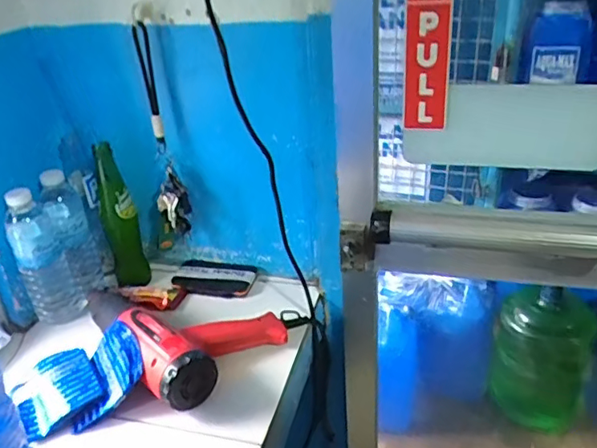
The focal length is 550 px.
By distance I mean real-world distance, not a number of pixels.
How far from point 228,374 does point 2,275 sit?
34.9 centimetres

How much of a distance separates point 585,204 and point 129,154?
126.1 cm

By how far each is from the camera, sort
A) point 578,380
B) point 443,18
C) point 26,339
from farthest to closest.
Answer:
point 578,380, point 26,339, point 443,18

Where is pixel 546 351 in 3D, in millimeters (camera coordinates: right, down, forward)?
(703, 361, 1563)

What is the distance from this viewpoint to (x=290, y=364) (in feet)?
2.341

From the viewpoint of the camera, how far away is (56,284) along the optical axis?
800mm

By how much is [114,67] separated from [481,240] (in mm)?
535

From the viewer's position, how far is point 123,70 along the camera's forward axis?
2.476 feet

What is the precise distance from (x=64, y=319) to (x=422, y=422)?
3.684 ft

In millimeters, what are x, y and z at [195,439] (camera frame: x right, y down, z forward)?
(-118, 247, 630)

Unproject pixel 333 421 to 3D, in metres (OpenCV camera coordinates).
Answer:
(0.062, 0.353, 0.981)

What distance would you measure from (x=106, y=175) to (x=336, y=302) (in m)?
0.383

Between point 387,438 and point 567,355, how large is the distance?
561mm

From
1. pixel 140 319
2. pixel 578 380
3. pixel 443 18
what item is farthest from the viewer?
pixel 578 380

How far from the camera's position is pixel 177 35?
722 millimetres

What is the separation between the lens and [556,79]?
1.478 meters

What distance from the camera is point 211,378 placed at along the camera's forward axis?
637 mm

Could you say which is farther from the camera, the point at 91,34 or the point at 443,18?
the point at 91,34

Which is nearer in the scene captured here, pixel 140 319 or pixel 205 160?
pixel 140 319

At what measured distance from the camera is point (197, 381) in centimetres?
62.7

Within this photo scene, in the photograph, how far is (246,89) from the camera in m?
0.756

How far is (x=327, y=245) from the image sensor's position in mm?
820

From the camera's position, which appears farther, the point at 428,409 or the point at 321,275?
the point at 428,409
